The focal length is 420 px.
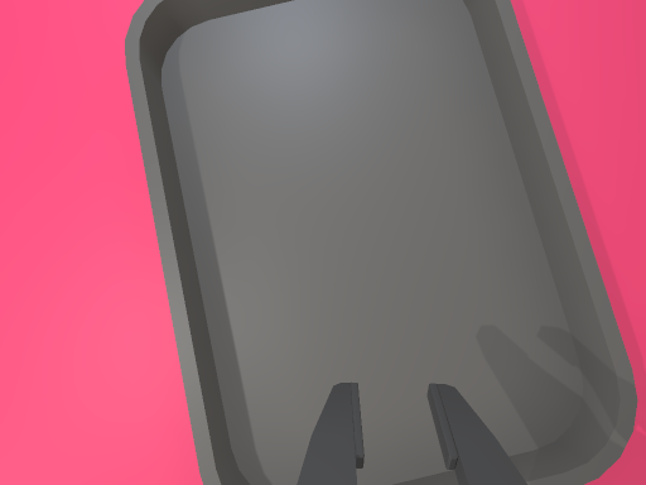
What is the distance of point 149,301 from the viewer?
245mm

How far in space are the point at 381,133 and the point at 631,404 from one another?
0.187 metres

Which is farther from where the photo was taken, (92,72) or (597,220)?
(92,72)

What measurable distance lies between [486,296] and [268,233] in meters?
0.129

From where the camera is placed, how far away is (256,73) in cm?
26.0

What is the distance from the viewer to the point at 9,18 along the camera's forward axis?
27.3 cm

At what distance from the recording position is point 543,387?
0.231m

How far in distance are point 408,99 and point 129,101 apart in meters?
0.172

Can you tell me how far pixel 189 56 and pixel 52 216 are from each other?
0.420 ft

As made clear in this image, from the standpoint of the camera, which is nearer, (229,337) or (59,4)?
(229,337)

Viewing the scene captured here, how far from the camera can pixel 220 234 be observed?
24.7cm

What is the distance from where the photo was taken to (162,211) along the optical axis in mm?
219

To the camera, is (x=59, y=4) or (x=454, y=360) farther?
(x=59, y=4)

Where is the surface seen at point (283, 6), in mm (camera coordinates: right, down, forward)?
(-25, -148, 266)

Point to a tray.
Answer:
(371,236)

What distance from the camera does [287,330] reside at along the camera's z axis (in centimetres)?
23.8

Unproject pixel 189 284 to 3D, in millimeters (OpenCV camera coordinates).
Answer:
(-71, 23, 226)

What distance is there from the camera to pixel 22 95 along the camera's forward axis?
0.870ft
